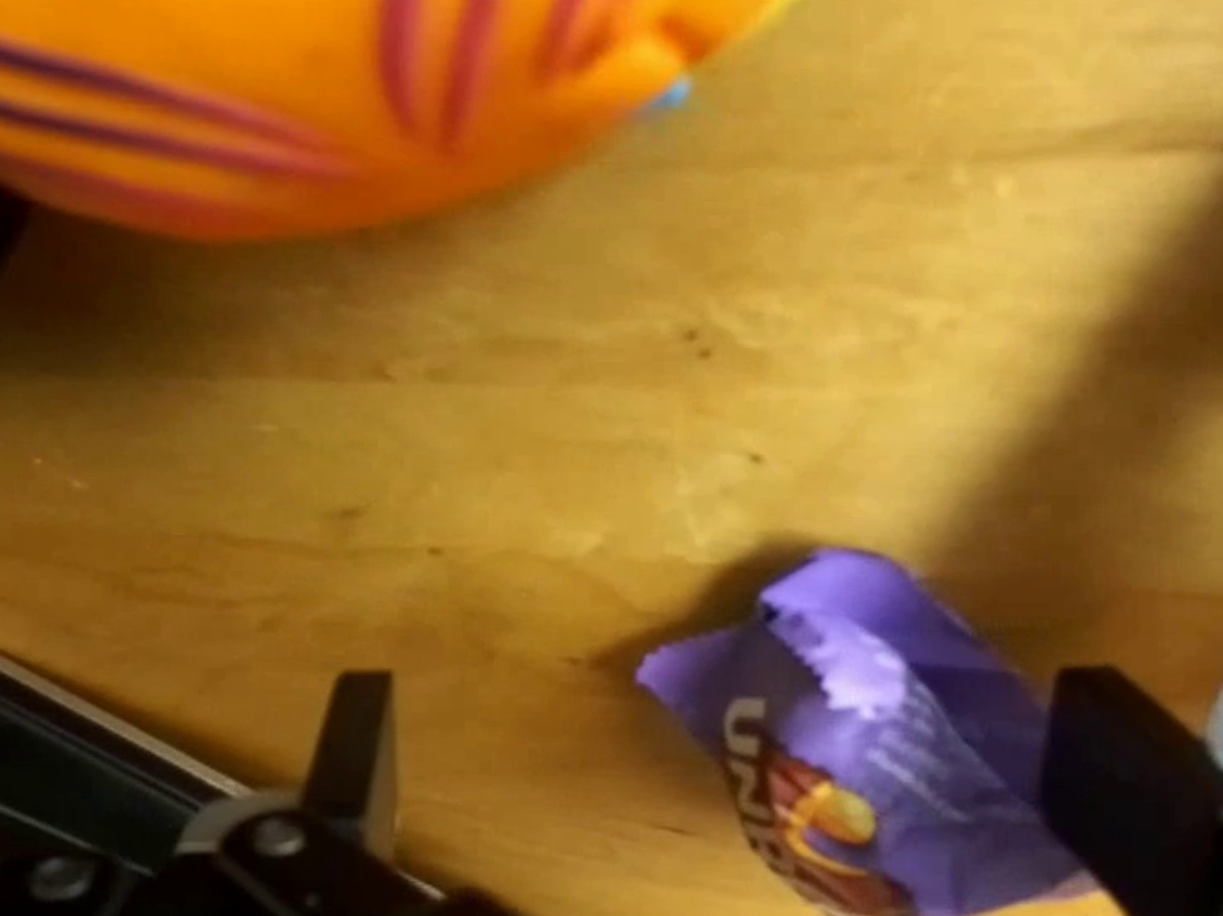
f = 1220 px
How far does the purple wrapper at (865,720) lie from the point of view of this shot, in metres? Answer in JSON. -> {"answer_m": 0.156}
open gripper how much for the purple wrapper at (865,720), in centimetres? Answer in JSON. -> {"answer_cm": 4.2}
